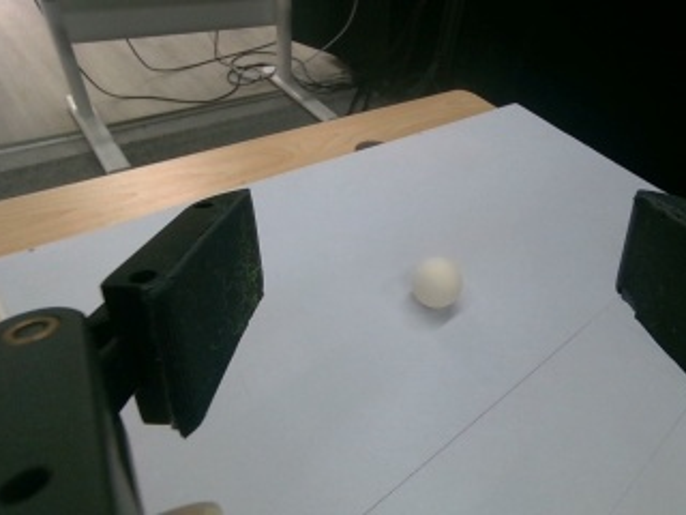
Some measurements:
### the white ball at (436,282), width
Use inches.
1.5 inches

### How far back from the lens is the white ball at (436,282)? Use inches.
13.8 inches

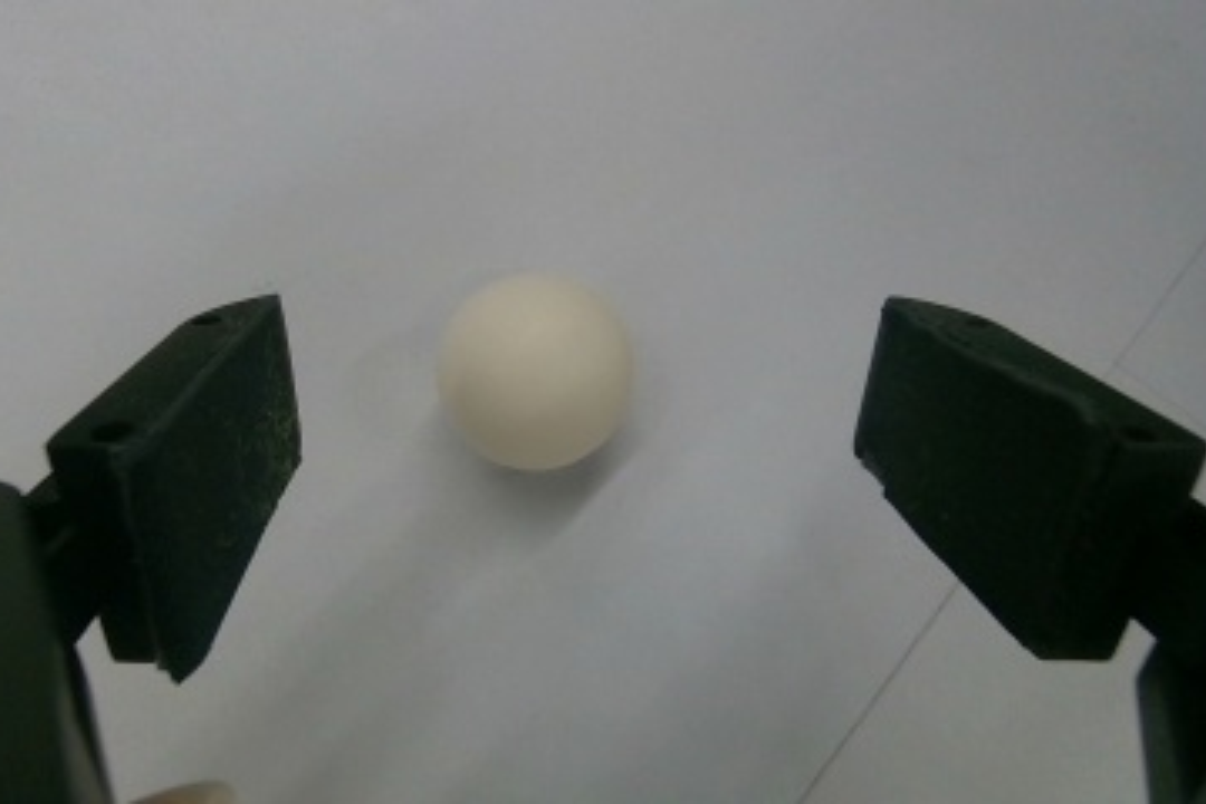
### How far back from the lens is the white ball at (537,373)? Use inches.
5.2 inches

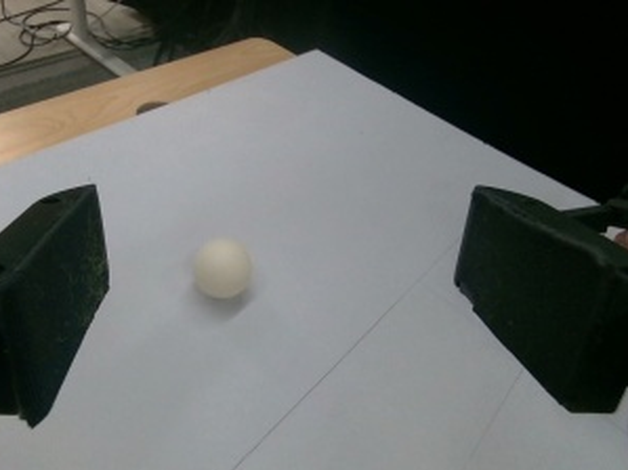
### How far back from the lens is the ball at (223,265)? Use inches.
11.5 inches

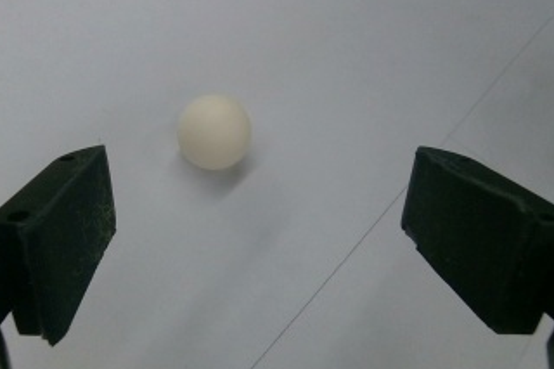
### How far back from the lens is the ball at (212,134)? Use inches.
7.3 inches

